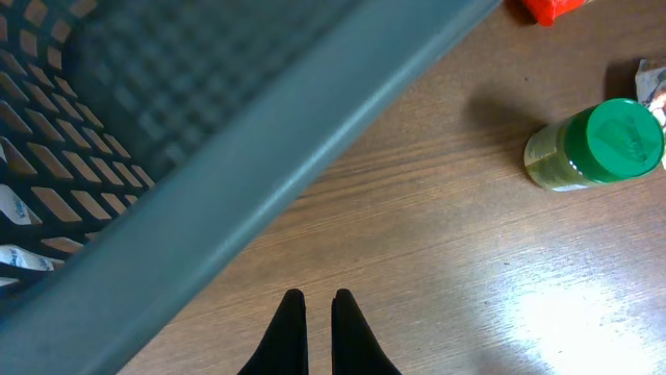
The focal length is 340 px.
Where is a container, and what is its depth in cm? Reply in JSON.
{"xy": [599, 149], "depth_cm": 26.3}
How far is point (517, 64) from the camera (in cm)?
36.4
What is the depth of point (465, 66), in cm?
35.9
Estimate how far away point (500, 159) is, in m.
0.347
